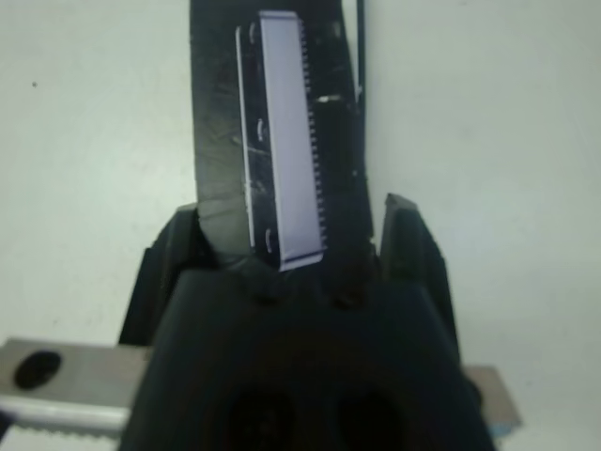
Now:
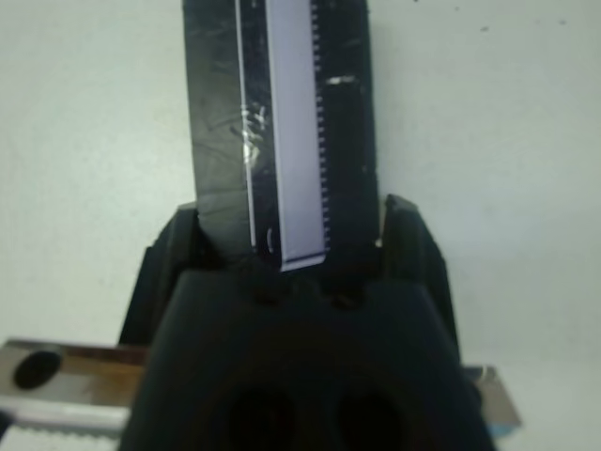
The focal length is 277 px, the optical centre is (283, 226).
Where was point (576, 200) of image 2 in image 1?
[523, 114]
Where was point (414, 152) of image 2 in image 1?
[398, 71]
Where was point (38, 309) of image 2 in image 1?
[100, 161]
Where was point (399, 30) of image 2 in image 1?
out of view
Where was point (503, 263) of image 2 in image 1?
[464, 154]
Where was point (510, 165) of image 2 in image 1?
[469, 85]
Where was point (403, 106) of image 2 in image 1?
[391, 40]
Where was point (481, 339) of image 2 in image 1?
[445, 213]
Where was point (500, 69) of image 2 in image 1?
[463, 21]
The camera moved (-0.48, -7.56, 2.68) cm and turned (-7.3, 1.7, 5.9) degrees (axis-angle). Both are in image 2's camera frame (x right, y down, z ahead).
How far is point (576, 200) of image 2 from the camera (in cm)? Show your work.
In image 1: (523, 114)
Lens distortion: too large to triangulate
Depth by eye ≈ 10.5 cm
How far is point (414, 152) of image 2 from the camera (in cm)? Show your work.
In image 1: (398, 71)
Lens distortion: small
Corrected for the turn = (398, 71) rotated by (7.3, -1.7, -5.9) degrees = (379, 11)
Parallax in y = 11 - 152 = -141 px
Pixels from centre = 11 - 226 = -215 px
Depth = (focal length * move down - pixels from centre * move ahead) / parallax = (277 * (-7.56) - (-215) * 2.68) / (-141) = (-2094.12 - (-576.2)) / (-141) = -1517.92 / (-141) = 10.8 cm
